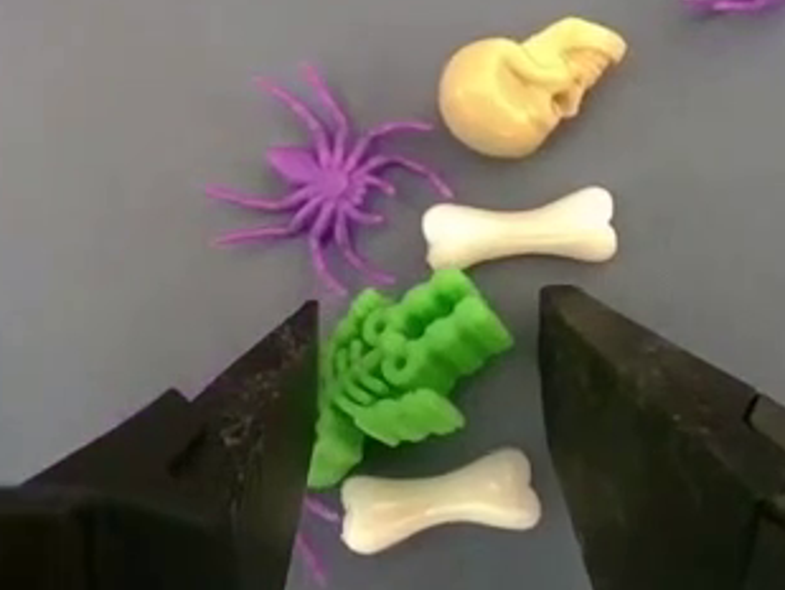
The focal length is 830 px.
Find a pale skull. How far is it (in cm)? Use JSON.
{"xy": [516, 85], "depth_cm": 10.6}
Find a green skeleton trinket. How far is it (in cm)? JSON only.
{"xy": [389, 387], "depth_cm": 10.5}
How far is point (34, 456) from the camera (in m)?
0.12
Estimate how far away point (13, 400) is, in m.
0.12
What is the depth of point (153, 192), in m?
0.12
